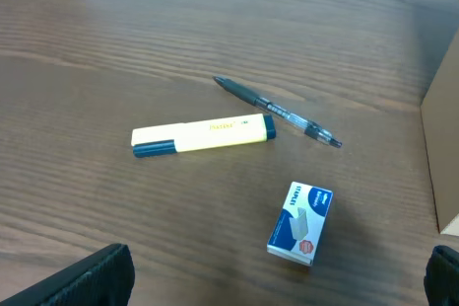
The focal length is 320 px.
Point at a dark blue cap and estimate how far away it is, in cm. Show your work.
Position in the image: (158, 148)
Opposite edges: (133, 152), (175, 146)
Size in the image = sqrt((175 - 133)^2 + (152 - 146)^2) = 42 px
True size: about 3.3 cm
Depth = focal length * true size / size in the image = 320 * 3.3 / 42 = 25.1 cm
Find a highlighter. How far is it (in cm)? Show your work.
Position in the image: (223, 132)
Opposite edges: (131, 143), (273, 126)
Size in the image = sqrt((273 - 131)^2 + (143 - 126)^2) = 143 px
True size: about 11.5 cm
Depth = focal length * true size / size in the image = 320 * 11.5 / 143 = 25.7 cm
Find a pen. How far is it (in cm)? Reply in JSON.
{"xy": [312, 129], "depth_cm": 27.9}
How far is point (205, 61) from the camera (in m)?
0.344
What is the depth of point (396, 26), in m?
0.400
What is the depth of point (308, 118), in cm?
29.5
